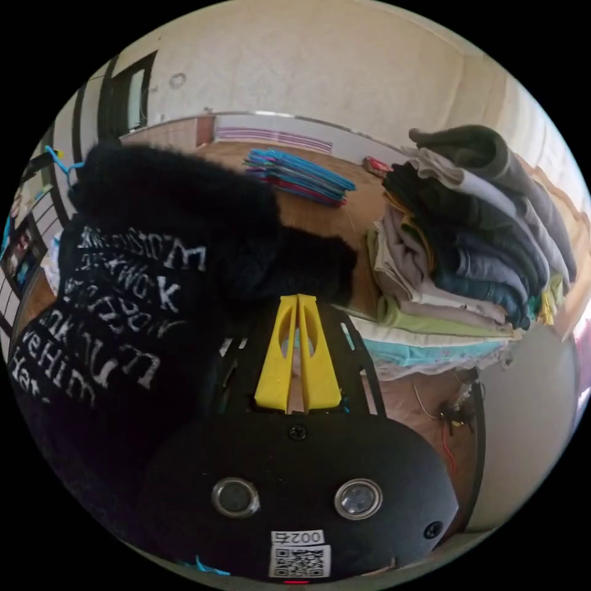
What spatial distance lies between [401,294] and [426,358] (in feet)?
0.78

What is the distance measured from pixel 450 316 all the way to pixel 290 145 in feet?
7.36

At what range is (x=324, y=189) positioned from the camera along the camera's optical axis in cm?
51.6

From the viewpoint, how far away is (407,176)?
0.25 m

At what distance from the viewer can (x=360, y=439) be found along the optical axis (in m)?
0.04

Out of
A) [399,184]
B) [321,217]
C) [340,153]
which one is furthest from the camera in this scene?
[340,153]

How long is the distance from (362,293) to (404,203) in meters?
0.21

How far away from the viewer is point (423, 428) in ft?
2.25

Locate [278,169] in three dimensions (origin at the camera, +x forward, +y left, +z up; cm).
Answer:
(49.2, 6.5, 43.9)

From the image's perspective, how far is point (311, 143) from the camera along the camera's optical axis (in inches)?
60.14

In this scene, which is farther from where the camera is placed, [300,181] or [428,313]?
[300,181]

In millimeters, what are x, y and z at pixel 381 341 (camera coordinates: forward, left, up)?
(305, -162, -84)

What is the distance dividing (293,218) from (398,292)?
1.121 ft

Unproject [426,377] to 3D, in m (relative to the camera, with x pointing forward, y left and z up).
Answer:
(0.885, -0.858, -0.524)

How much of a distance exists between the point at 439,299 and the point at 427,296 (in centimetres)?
3.6

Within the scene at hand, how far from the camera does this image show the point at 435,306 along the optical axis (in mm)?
278

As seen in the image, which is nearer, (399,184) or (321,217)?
(399,184)

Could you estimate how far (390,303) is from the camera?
11.82 inches

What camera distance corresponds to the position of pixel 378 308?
32.5cm

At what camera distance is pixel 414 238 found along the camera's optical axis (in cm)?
25.7

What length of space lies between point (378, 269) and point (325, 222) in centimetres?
24.1

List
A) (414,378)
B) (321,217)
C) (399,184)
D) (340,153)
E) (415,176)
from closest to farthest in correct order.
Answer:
(415,176)
(399,184)
(321,217)
(414,378)
(340,153)

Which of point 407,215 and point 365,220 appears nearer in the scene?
point 407,215
